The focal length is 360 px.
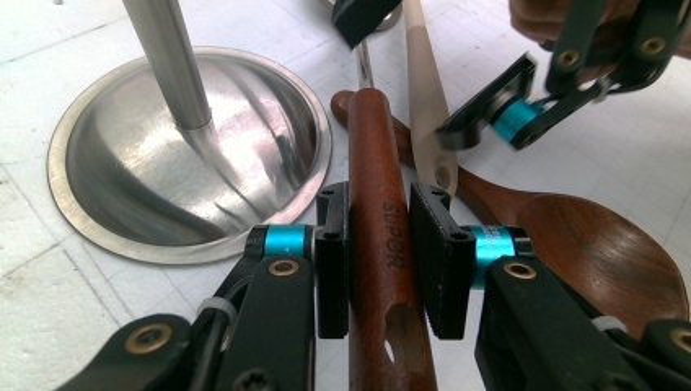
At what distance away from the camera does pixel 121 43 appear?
228 mm

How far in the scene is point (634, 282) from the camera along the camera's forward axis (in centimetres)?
18.0

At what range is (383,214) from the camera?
0.087 metres

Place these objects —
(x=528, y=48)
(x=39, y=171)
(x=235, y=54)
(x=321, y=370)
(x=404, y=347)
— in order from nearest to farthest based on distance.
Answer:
1. (x=404, y=347)
2. (x=321, y=370)
3. (x=39, y=171)
4. (x=235, y=54)
5. (x=528, y=48)

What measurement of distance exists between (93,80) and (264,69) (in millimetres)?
102

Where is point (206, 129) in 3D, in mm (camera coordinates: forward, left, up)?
(188, 74, 35)

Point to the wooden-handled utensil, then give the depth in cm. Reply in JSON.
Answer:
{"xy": [375, 163], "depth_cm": 9.9}

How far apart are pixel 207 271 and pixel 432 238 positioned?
127 millimetres

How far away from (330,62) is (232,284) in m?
0.204

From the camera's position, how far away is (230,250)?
0.561 ft

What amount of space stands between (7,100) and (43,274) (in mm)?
112

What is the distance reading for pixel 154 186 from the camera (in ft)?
0.593

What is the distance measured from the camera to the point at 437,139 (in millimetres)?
182

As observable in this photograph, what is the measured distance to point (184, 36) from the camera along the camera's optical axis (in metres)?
0.143

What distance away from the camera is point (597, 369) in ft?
0.153

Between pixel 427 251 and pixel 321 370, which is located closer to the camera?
pixel 427 251

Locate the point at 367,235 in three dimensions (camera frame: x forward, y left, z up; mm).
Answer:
(84, -5, -10)

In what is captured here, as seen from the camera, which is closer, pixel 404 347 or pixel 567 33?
pixel 404 347
